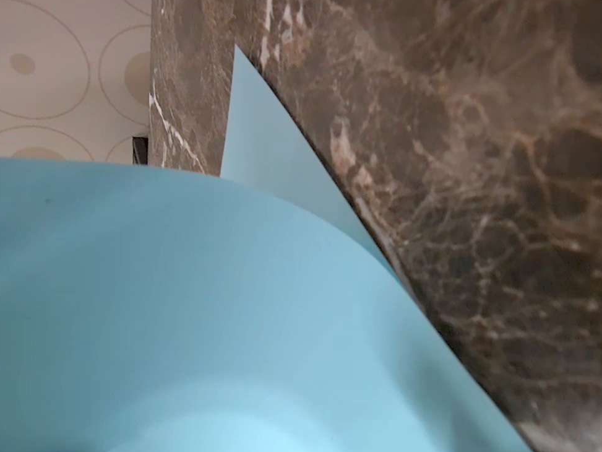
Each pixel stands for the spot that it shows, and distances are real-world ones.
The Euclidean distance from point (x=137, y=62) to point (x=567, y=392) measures forty-eight centimetres.
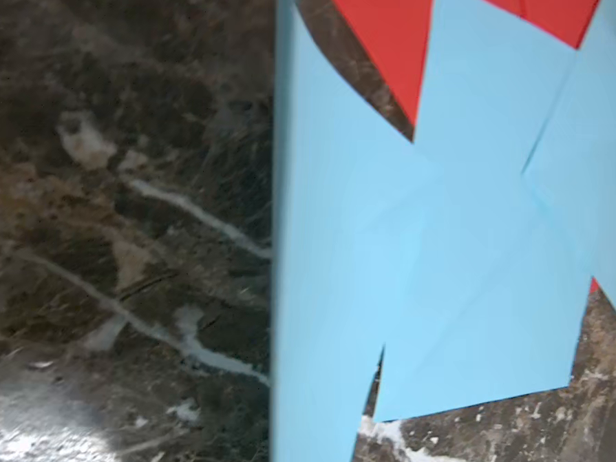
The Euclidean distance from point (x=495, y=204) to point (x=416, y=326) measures eight centimetres.
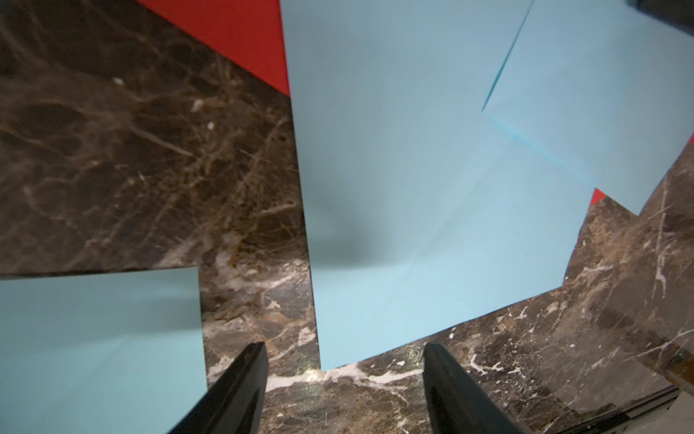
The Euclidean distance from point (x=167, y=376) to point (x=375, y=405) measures twelve centimetres.
